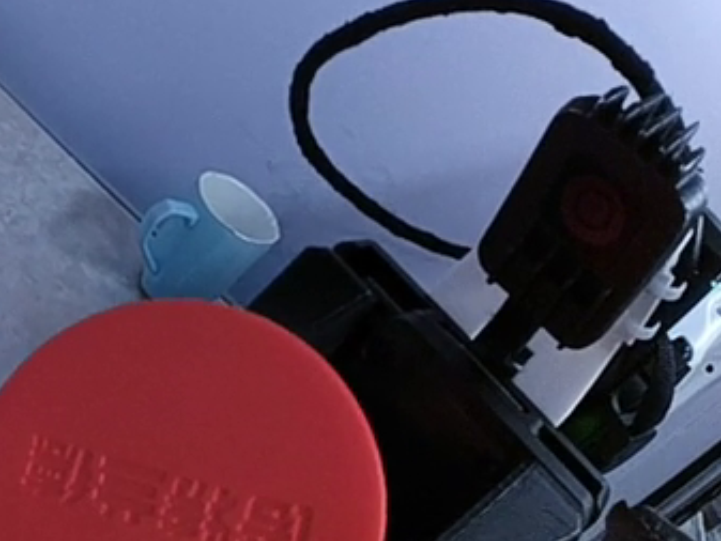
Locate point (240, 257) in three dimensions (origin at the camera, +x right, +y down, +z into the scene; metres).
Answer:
(-0.095, -0.010, 0.595)

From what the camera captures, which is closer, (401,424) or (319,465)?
(319,465)

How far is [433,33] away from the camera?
0.670 m

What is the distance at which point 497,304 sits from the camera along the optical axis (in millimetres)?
198

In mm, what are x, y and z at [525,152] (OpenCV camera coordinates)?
(155, -107, 692)

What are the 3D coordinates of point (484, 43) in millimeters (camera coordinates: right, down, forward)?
(116, -204, 664)

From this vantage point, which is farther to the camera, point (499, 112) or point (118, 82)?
point (118, 82)

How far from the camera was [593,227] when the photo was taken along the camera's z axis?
149 millimetres

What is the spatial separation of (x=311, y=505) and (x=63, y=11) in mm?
779

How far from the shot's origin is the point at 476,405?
17.6 centimetres

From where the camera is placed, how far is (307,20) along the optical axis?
0.686 metres

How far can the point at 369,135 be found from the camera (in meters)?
0.715

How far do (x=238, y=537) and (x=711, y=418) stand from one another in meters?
0.795

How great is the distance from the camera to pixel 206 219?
57.3 centimetres

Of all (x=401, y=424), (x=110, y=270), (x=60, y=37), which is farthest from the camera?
(x=60, y=37)

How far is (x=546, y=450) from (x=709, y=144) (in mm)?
578

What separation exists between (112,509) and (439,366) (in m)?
0.112

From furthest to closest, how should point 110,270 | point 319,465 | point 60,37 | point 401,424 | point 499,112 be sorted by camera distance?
point 60,37 → point 499,112 → point 110,270 → point 401,424 → point 319,465

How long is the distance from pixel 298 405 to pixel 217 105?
686 millimetres

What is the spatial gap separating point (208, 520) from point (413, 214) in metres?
0.663

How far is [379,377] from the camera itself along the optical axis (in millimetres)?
188

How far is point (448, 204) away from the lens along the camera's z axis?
722mm

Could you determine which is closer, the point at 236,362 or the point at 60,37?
the point at 236,362
